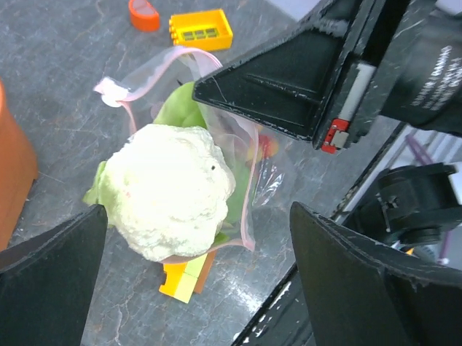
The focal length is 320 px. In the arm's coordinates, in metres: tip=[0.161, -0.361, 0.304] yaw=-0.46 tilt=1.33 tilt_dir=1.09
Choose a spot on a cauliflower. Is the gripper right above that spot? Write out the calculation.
Cauliflower: at (165, 181)
Going straight down, the gripper lands at: (188, 245)
Offset right in the picture ≈ -0.017 m
Offset up in the picture ≈ 0.036 m
Picture right, in the arm's axes = (cos(yaw), sin(yaw)) = (cos(-0.46), sin(-0.46)) = (0.896, -0.444)
Picture up, in the arm's axes = (-sin(yaw), cos(yaw)) = (0.444, 0.896)
Move = offset right * picture right + offset up * picture up = -0.017 * (0.896, -0.444) + 0.036 * (0.444, 0.896) = (0.001, 0.040) m
Goal = tip + move = (0.161, -0.361) + (0.001, 0.040) = (0.162, -0.321) m
Length of the move = sqrt(0.001^2 + 0.040^2) = 0.040 m
Lined up (within 0.02 m)? 0.040 >= 0.02, so no
